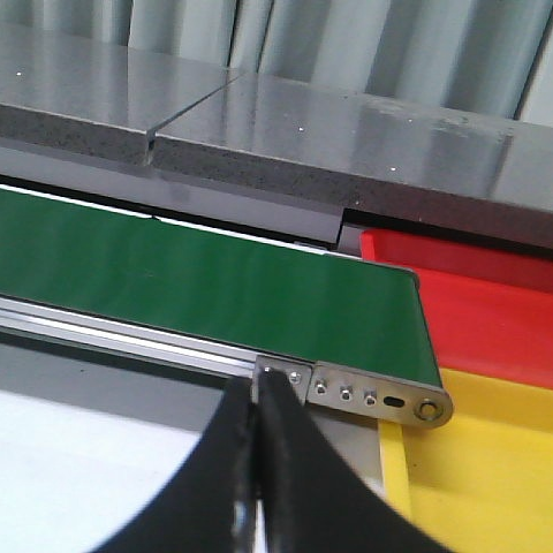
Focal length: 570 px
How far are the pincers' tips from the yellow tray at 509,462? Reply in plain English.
Distance from the claw tips to the yellow tray at 509,462 is estimated at 0.322m.
